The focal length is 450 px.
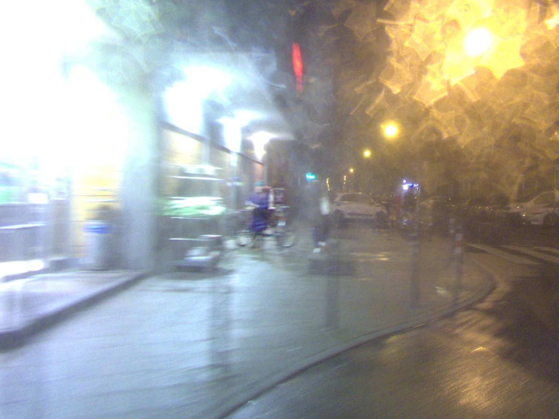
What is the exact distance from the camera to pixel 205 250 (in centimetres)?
771

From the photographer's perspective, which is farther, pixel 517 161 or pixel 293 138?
pixel 517 161

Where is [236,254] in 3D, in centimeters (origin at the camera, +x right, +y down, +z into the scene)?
(-89, 92, 962)

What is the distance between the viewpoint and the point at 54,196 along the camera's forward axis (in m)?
7.07

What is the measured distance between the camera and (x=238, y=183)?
13626 millimetres

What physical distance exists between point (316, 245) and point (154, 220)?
4555 millimetres

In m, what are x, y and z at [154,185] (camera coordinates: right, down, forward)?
(-1.95, -0.37, 7.15)

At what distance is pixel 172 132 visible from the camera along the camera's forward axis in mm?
7975

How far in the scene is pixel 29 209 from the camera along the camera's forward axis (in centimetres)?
617

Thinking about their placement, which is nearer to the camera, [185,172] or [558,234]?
[185,172]

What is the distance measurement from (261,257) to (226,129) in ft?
13.3

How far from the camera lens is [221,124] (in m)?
11.6

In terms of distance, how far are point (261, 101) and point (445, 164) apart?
56.8 m

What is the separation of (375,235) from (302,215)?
5.73 m

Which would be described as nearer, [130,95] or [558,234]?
[130,95]

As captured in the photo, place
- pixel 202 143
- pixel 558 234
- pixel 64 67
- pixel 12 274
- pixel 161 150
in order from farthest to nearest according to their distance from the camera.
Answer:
1. pixel 558 234
2. pixel 202 143
3. pixel 161 150
4. pixel 64 67
5. pixel 12 274

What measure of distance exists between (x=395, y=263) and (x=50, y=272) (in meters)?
6.06

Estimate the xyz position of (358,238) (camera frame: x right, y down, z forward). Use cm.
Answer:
(244, 85, 1378)

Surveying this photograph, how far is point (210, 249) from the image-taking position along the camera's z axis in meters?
8.19

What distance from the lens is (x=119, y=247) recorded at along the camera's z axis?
696 cm

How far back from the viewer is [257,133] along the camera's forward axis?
55.7 ft

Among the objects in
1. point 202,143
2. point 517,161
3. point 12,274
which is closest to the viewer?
point 12,274

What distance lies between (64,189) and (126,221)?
3.24 ft
